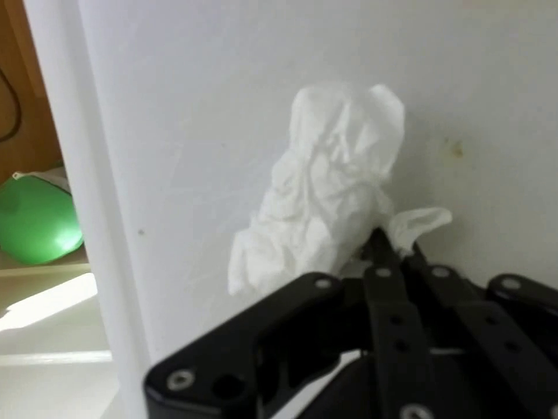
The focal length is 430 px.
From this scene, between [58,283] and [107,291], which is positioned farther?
[58,283]

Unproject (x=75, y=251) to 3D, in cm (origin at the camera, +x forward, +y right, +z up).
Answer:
(128.2, -58.8, -12.2)

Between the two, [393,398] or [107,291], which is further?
[107,291]

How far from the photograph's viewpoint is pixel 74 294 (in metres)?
1.078

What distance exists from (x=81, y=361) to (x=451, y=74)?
853 mm

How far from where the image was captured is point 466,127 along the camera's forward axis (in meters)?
0.154

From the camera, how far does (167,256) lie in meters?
0.198

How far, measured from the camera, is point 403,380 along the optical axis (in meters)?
0.075

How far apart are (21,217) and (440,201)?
1.187 m

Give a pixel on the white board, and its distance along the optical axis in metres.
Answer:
[543, 198], 0.160 metres

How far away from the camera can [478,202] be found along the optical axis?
0.539 ft

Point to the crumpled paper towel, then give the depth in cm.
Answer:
(324, 198), 14.7 cm

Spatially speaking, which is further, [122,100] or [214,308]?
[214,308]

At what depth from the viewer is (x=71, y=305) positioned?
102.7 cm

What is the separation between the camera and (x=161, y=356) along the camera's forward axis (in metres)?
0.223

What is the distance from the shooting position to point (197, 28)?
0.511 feet

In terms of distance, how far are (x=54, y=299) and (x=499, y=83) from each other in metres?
1.143

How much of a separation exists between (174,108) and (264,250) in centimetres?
6.6

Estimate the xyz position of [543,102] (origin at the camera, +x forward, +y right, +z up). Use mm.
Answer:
(146, 94, 38)
